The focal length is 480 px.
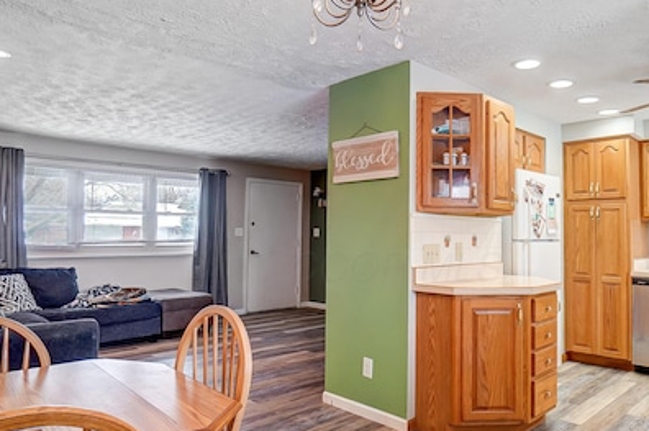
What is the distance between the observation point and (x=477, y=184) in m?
2.90

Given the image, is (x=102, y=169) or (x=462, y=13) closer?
(x=462, y=13)

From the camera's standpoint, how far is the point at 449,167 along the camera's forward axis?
9.69 feet

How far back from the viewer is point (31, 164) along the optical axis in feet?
19.9

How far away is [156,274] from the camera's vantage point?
679cm

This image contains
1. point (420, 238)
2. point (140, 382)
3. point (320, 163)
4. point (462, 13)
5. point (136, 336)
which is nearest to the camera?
point (140, 382)

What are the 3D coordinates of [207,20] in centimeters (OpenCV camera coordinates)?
(-56, -96, 265)

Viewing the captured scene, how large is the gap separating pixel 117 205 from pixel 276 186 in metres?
2.27

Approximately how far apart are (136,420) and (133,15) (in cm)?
208

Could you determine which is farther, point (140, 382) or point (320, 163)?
point (320, 163)

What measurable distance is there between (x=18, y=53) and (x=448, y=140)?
8.69 feet

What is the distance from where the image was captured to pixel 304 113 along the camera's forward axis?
14.7 ft

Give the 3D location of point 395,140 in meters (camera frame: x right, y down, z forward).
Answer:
(0.45, -0.45, 3.00)

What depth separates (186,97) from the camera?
4135 millimetres

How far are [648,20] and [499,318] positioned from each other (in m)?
1.71

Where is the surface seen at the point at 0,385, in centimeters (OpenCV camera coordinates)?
(-100, 54, 164)

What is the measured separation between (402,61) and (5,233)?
4.81 metres

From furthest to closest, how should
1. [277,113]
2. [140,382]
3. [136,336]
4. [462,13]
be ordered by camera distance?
1. [136,336]
2. [277,113]
3. [462,13]
4. [140,382]

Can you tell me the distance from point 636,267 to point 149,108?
4.50 meters

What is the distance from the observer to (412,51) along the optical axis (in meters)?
2.85

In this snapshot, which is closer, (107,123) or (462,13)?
(462,13)

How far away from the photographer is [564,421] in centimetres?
275

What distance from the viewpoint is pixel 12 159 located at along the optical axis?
229 inches
